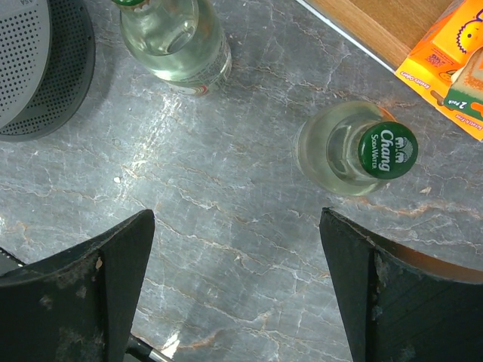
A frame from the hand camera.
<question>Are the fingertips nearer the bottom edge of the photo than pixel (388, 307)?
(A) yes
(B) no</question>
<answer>B</answer>
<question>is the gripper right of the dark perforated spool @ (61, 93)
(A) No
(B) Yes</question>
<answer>B</answer>
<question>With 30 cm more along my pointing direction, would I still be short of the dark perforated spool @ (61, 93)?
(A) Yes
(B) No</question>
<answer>B</answer>
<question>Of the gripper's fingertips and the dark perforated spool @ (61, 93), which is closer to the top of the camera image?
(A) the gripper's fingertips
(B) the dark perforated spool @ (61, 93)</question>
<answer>B</answer>
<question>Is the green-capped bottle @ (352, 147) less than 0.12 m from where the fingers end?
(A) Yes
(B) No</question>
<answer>A</answer>
